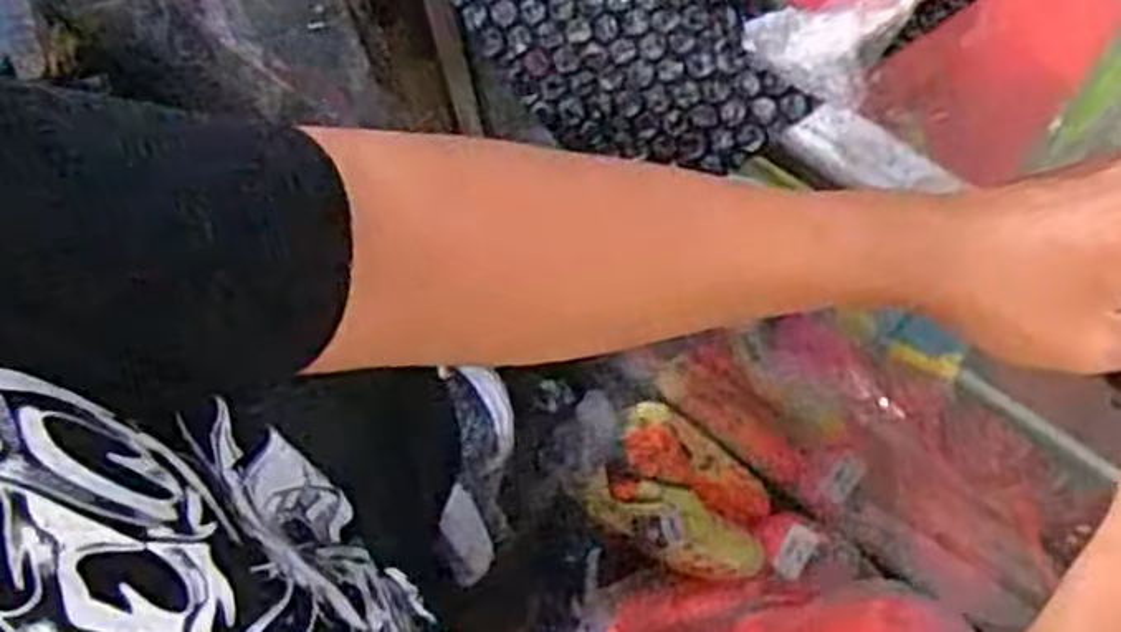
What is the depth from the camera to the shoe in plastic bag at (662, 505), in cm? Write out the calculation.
Edges: (604, 465), (758, 574)
True span parallel to the image plane ≈ 20.5 cm
Span in pixels = √((758 - 604)² + (574 - 465)²) = 189 px
Focal length ≈ 1150 px
Distance from the camera = focal length · true span / span in pixels = 1150 · 20.5 / 189 = 124.7 cm
